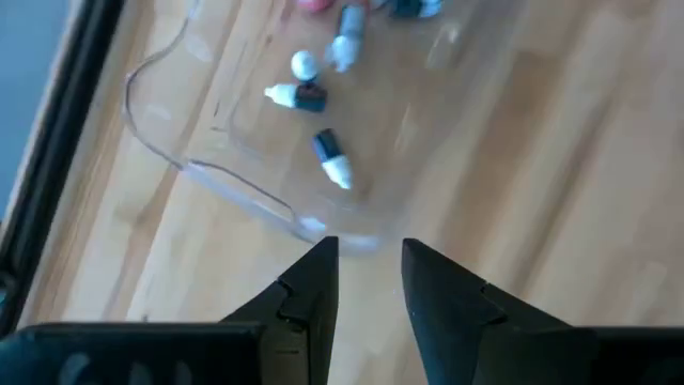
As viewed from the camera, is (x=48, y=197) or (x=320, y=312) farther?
(x=48, y=197)

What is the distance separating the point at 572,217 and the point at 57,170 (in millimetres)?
433

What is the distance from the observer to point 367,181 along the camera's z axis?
28.6 centimetres

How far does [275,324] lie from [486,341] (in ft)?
0.117

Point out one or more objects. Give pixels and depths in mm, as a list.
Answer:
- tray (231,183): 293 mm

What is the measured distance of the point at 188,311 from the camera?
301 millimetres

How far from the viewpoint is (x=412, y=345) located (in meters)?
0.289

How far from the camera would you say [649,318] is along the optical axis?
0.273m

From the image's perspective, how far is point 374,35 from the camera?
279 mm

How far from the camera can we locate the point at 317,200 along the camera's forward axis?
289 millimetres

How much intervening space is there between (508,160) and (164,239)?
0.297m

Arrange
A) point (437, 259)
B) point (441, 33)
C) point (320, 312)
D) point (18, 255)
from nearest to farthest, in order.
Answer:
1. point (320, 312)
2. point (437, 259)
3. point (441, 33)
4. point (18, 255)

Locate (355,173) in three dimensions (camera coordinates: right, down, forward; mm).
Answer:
(9, -18, 286)

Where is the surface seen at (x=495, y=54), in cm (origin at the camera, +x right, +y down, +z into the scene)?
(12.0, -11.2, 27.3)

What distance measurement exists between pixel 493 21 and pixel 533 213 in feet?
0.511

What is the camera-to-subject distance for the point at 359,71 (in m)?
0.281

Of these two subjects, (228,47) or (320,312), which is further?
(228,47)

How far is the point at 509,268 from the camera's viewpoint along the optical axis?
280 mm
